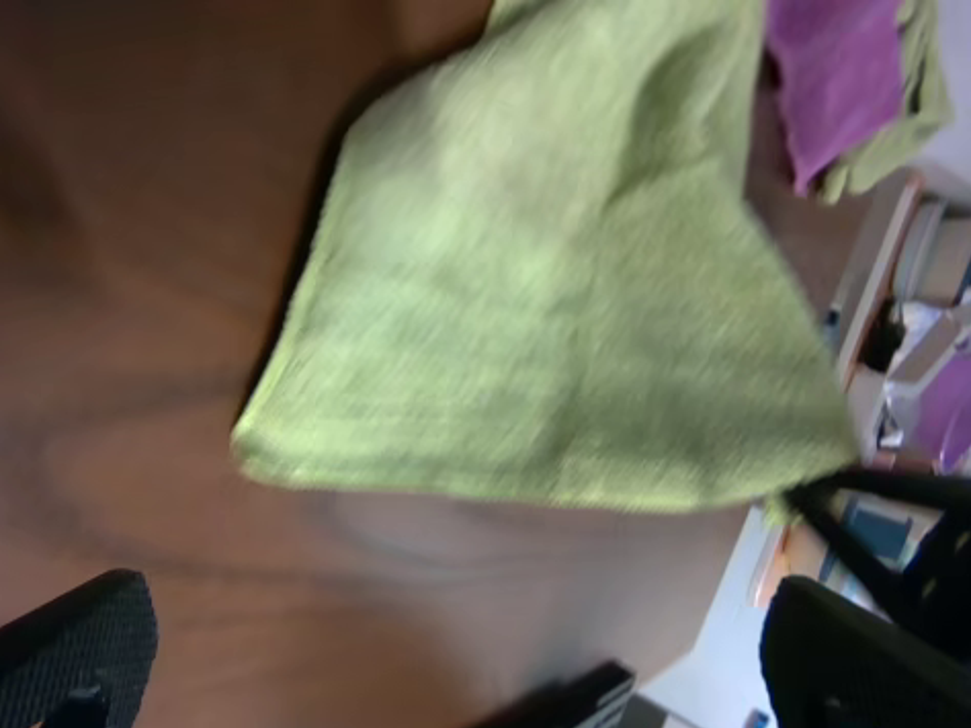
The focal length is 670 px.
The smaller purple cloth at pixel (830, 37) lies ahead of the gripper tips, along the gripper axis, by 0.378 m.
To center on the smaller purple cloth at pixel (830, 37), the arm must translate right.
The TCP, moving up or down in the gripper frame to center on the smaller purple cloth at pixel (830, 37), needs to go 0.077 m up.
